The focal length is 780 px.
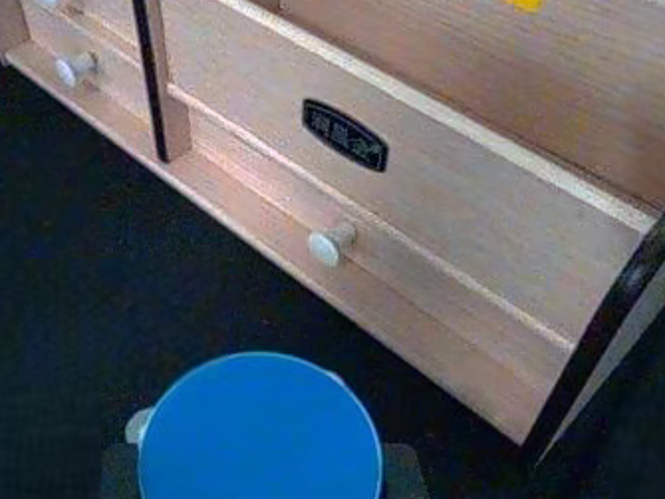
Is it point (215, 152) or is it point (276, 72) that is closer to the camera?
point (276, 72)

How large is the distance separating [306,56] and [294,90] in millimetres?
15

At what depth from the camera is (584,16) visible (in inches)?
8.50

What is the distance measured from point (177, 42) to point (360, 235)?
8.6 cm

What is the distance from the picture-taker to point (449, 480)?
0.233 m

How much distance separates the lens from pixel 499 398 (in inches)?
9.46

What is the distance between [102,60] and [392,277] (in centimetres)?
14.3

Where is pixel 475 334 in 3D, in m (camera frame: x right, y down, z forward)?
(0.042, 0.025, 0.244)

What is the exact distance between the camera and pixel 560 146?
24.8 centimetres

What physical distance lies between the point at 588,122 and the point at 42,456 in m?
0.189

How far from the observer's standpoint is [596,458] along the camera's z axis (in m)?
0.239

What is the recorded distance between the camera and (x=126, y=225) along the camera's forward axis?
0.935 feet

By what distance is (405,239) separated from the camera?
0.228 meters

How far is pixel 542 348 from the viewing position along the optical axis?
22.3cm

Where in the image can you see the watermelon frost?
(259,464)

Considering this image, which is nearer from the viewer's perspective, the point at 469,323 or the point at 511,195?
the point at 511,195

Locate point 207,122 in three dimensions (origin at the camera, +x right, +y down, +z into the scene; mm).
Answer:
(-45, -45, 274)
